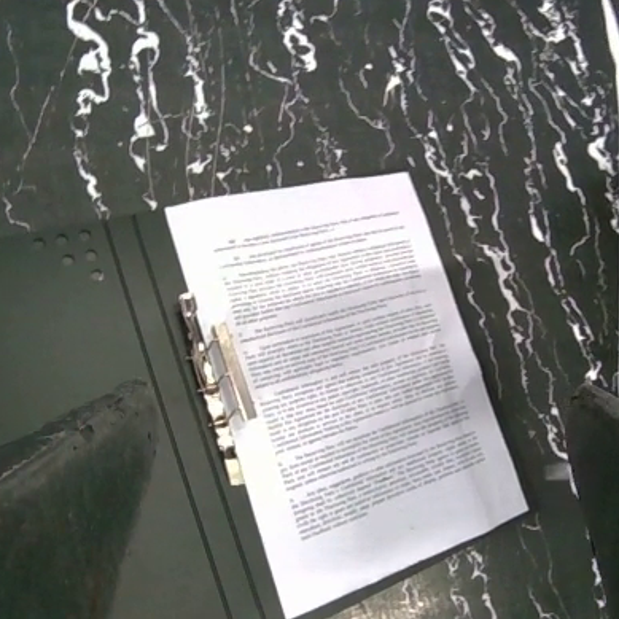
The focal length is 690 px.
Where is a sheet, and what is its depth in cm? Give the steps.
Pixel: (381, 478)
Edges: (293, 187), (407, 565)
Span in pixels = sqrt((407 - 293)^2 + (565 - 187)^2) = 395 px
Actual span ≈ 29.5 cm
Depth = focal length * actual span / span in pixels = 690 * 29.5 / 395 = 51.5 cm
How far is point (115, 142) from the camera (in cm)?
49.8
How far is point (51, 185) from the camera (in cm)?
47.1
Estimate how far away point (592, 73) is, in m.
0.727
